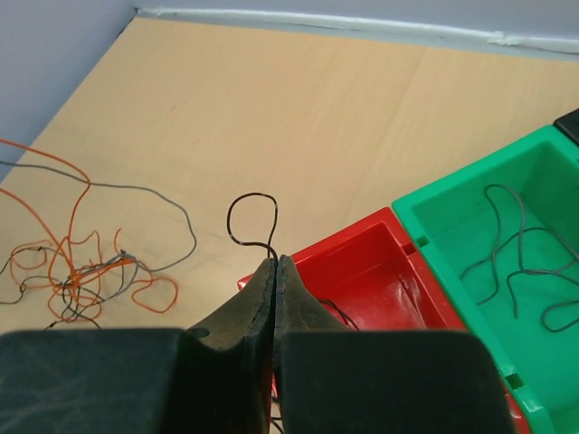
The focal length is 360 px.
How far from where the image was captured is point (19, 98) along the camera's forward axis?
55.3cm

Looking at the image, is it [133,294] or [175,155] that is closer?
[133,294]

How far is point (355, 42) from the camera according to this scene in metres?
0.428

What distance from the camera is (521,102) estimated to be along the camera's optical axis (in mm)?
332

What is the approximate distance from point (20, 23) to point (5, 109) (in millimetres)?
128

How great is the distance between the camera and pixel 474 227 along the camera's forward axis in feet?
0.954

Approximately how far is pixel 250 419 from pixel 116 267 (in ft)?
1.206

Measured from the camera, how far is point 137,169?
1.454ft

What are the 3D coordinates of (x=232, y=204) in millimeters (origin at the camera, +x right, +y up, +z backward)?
(-62, 15, -377)

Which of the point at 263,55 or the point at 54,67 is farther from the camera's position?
the point at 54,67

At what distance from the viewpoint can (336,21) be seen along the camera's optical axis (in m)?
0.459

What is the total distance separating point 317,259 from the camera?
0.251 metres

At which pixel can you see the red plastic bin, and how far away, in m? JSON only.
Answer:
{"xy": [371, 262], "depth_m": 0.288}

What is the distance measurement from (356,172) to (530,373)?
0.211 metres

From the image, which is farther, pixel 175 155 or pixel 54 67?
pixel 54 67

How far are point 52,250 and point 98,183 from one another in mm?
95

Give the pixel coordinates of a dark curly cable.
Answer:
(251, 216)

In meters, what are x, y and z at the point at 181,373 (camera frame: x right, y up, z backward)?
(-0.010, -0.014, -0.033)

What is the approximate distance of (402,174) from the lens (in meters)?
0.336
